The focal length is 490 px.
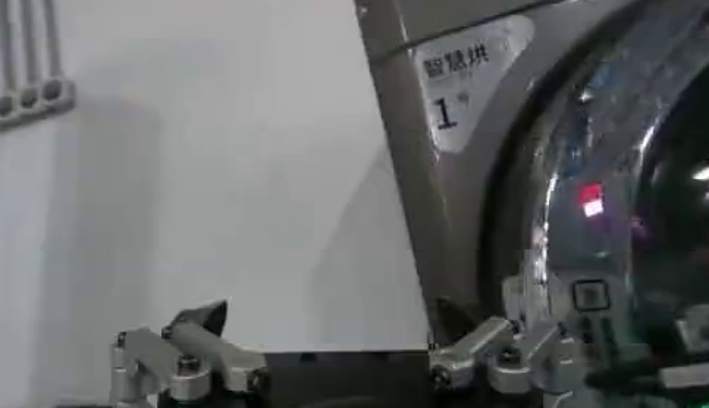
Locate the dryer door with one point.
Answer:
[667,215]

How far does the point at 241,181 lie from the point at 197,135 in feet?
0.638

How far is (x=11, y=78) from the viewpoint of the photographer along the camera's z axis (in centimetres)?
148.3

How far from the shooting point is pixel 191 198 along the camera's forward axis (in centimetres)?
133.8

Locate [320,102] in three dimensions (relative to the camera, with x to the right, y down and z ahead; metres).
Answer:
(-0.094, -0.275, 1.302)

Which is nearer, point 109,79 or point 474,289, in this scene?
point 474,289

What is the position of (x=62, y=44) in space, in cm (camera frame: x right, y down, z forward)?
(-93.7, -51.0, 146.6)

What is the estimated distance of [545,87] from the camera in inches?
19.64

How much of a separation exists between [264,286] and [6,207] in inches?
35.61

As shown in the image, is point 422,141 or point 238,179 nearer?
point 422,141

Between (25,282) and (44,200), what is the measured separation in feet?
0.847

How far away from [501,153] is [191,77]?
44.06 inches

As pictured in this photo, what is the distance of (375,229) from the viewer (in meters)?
1.246

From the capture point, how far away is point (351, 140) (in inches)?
50.33

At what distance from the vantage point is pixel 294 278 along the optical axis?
126.8 centimetres

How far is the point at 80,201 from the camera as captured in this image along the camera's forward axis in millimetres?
1399

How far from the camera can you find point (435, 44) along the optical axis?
525mm

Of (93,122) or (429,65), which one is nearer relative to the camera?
(429,65)
